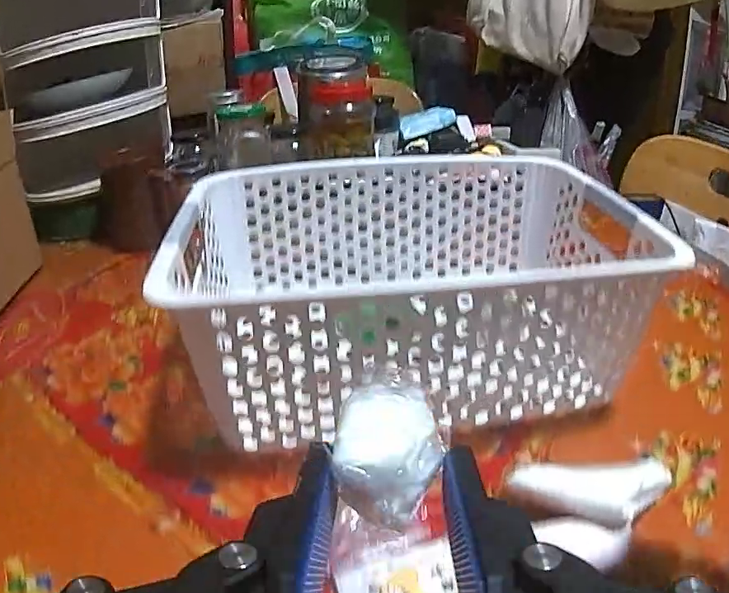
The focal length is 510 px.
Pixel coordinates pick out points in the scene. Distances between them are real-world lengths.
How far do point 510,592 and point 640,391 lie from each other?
1.059 feet

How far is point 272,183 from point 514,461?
27.5cm

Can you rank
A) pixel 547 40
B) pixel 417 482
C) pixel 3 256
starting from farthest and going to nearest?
pixel 547 40, pixel 3 256, pixel 417 482

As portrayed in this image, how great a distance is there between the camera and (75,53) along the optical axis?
1.652 ft

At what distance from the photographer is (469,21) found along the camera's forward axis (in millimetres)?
874

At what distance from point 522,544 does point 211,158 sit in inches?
24.73

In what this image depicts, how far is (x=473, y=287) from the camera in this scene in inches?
8.84

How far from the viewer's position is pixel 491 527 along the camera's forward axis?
87mm

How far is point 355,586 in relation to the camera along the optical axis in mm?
209

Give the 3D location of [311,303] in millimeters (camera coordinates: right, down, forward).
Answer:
(-24, 3, 225)

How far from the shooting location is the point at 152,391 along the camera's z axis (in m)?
0.348

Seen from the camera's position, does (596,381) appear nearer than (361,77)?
Yes

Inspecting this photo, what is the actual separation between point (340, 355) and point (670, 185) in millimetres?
790

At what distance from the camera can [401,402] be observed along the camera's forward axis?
4.80 inches

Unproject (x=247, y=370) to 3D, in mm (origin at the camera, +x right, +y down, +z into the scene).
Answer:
(-58, 36, 244)

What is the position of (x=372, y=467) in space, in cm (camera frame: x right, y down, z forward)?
(0.2, 3.9, 11.3)

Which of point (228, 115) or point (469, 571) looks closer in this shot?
point (469, 571)

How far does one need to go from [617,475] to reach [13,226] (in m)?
0.605

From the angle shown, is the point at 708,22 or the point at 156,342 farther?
the point at 708,22

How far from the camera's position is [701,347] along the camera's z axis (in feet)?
1.234

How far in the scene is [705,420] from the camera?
302 millimetres

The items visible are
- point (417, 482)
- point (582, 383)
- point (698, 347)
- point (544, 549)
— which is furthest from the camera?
point (698, 347)

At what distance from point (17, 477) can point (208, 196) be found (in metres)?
0.247
